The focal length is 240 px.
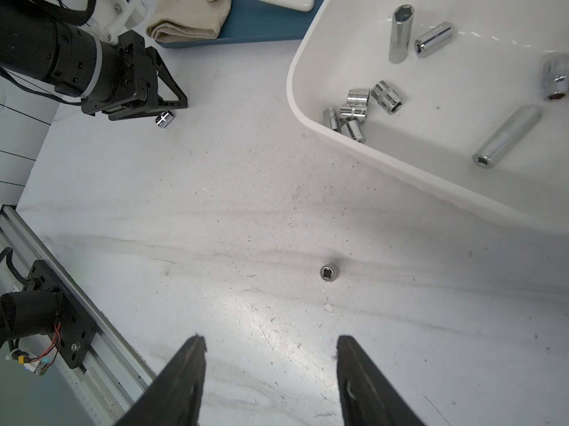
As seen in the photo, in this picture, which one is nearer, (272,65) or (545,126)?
(545,126)

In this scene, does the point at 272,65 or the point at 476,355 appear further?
the point at 272,65

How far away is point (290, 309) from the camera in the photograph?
252 mm

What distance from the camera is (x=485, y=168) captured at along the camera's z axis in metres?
0.212

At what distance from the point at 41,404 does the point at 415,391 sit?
0.532 metres

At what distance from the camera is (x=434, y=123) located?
231mm

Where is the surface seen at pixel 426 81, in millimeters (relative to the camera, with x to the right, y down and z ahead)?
(137, -118, 239)

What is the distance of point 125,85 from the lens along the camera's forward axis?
0.233 metres

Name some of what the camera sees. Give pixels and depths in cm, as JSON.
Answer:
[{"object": "desk", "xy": [234, 221], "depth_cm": 29.0}, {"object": "upright socket", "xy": [330, 272], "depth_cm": 22.4}]

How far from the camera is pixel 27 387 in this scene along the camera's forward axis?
37.0 cm

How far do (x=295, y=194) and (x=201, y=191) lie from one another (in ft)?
0.429

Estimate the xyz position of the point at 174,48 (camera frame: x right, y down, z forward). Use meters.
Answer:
(-0.179, -0.249, 0.376)

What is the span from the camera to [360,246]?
23.8 centimetres

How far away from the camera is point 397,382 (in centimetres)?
21.2

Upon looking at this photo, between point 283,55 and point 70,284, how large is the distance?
0.462m

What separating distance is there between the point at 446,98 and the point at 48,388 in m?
0.642

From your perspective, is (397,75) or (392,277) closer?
(392,277)

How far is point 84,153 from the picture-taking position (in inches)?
16.45
